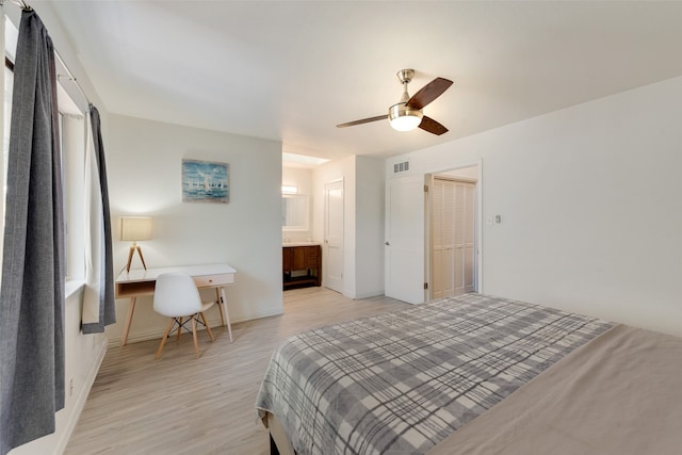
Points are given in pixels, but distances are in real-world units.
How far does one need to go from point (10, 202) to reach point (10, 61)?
81cm

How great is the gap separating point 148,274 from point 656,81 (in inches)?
189

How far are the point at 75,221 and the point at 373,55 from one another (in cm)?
251

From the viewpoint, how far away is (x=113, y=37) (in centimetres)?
173

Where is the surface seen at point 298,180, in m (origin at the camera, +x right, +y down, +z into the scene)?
(-0.89, -0.99, 5.82)

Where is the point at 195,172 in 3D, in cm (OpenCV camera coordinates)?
(-175, -67, 333)

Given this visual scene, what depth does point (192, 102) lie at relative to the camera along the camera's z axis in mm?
2631

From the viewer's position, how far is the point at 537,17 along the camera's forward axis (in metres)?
1.52

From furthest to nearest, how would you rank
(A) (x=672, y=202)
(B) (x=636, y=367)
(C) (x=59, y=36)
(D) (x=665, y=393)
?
(A) (x=672, y=202) > (C) (x=59, y=36) > (B) (x=636, y=367) > (D) (x=665, y=393)

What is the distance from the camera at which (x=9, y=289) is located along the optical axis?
3.28ft

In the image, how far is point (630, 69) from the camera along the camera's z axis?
2.03 metres

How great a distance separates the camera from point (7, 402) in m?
1.03

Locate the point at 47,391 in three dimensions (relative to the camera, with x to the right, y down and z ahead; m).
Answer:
(-1.22, 0.68, 1.15)

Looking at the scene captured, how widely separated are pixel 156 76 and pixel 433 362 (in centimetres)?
275

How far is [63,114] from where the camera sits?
6.78 feet

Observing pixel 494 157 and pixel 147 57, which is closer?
pixel 147 57

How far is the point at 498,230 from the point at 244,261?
3176 millimetres

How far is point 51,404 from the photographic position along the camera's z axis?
115cm

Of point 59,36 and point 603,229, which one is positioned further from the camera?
point 603,229

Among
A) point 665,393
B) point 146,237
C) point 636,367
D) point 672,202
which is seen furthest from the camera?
point 146,237

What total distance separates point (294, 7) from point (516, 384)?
205 cm

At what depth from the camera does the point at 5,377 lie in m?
0.99

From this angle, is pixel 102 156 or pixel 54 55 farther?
pixel 102 156
